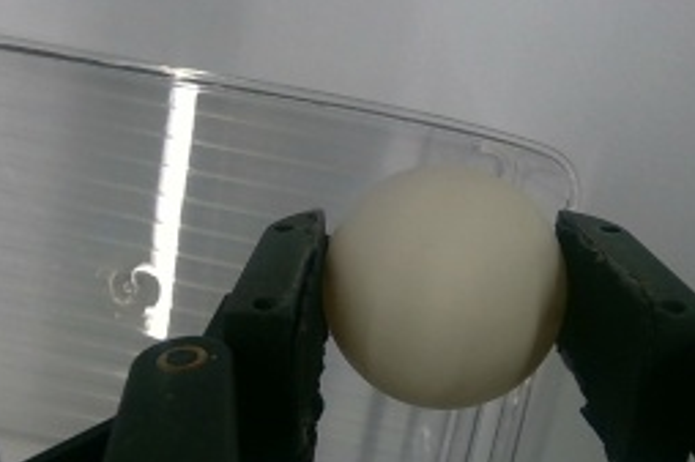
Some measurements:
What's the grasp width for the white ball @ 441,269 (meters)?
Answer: About 0.034m.
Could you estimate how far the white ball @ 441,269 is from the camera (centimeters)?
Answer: Somewhere near 7.8cm.
